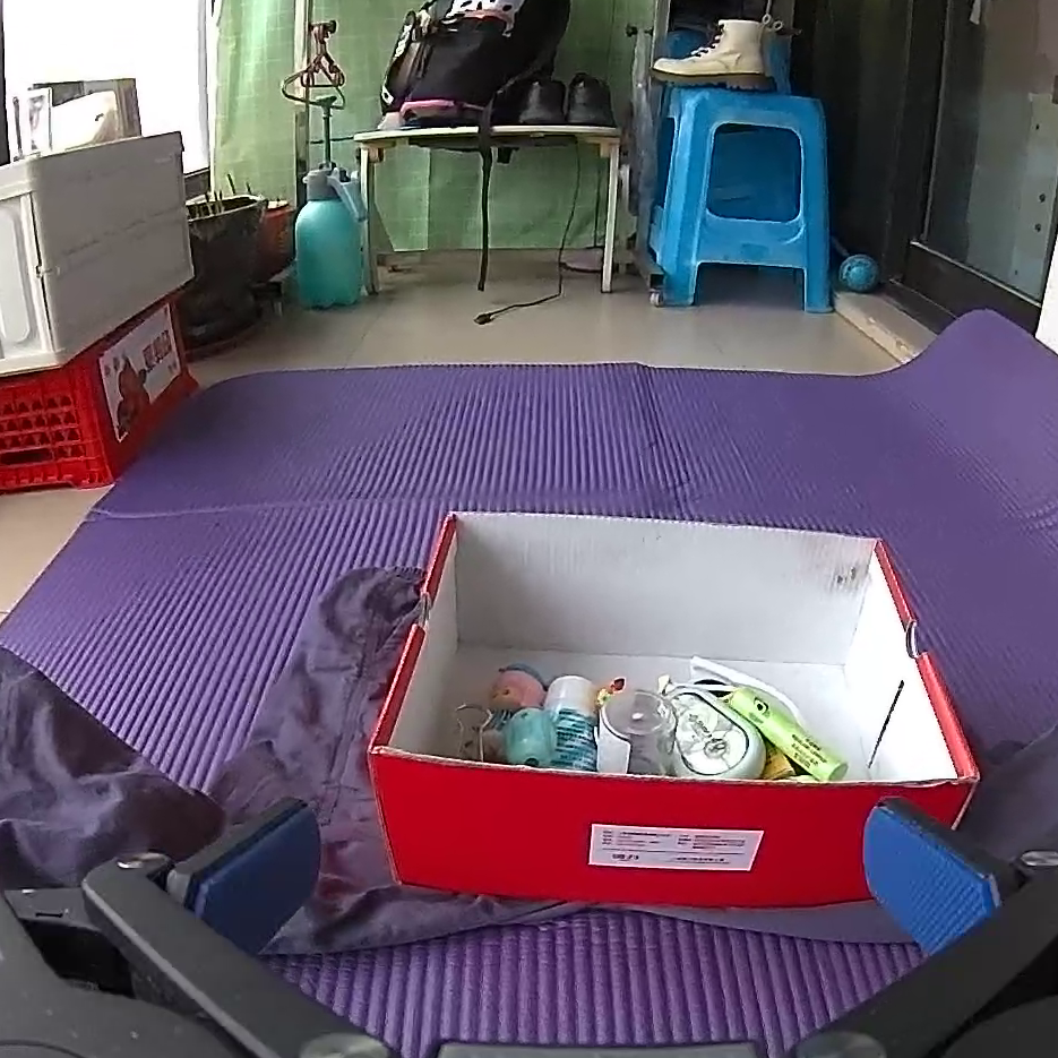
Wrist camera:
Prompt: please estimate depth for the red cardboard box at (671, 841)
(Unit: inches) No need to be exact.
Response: I'd say 15 in.

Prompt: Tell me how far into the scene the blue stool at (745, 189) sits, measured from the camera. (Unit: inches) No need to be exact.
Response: 59 in or so.

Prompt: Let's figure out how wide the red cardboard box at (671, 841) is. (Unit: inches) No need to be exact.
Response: 11 in wide.

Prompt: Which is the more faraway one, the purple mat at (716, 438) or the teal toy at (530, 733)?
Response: Probably the purple mat.

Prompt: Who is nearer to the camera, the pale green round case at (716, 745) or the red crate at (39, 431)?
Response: The pale green round case.

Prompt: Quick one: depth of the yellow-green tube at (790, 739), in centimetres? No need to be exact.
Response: 45 cm or so.

